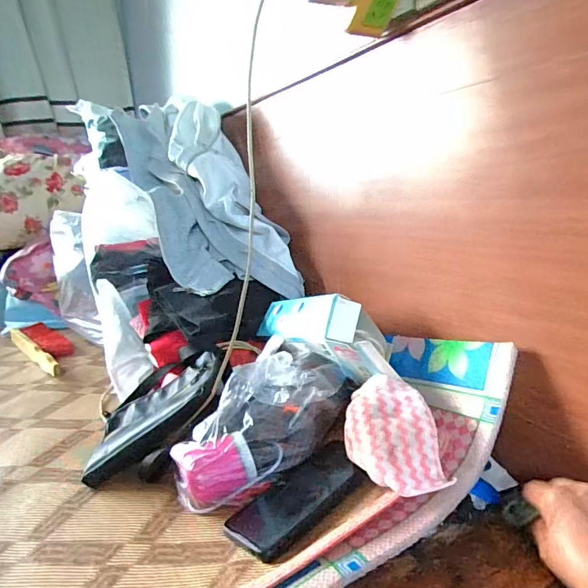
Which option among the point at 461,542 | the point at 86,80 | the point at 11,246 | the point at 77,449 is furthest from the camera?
the point at 86,80

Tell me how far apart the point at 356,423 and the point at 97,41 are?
1785 millimetres

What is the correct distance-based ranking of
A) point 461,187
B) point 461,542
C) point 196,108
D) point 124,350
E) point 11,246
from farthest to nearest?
1. point 11,246
2. point 196,108
3. point 124,350
4. point 461,187
5. point 461,542

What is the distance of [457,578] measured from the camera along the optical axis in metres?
0.36

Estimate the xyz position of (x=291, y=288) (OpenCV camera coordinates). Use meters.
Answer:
(-0.004, -0.009, 0.761)

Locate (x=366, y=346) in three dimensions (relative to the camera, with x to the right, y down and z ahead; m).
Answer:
(0.084, 0.061, 0.508)

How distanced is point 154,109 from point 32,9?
2.961 feet

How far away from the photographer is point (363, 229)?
63.0cm

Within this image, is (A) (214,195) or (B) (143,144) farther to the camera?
(B) (143,144)

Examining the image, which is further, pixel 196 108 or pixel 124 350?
pixel 196 108

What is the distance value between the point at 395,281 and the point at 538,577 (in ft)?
1.15

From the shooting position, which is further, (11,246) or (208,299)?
(11,246)

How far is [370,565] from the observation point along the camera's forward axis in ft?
1.16

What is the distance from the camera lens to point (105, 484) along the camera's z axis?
520 millimetres

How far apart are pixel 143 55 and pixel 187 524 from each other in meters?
1.79

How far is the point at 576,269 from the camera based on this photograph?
393 mm

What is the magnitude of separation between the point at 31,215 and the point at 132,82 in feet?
2.76

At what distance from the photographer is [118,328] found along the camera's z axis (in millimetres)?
819

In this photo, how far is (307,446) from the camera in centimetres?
50.6

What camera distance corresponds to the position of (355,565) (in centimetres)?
35.1

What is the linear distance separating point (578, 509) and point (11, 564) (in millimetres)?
516

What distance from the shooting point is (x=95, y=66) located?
1.65 meters

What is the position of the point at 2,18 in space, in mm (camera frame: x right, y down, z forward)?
(-979, -925, 1459)
